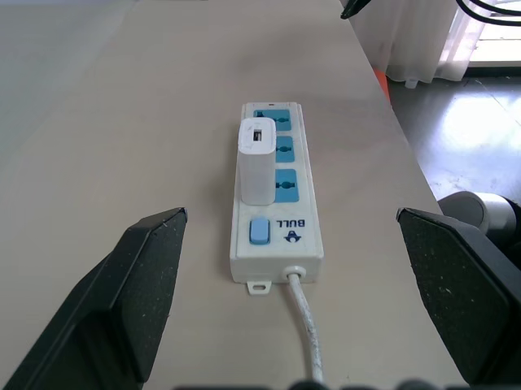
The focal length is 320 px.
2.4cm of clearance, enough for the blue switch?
Yes
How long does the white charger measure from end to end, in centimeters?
~6cm
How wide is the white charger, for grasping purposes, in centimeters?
~2cm
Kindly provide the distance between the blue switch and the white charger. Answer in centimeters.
~5cm
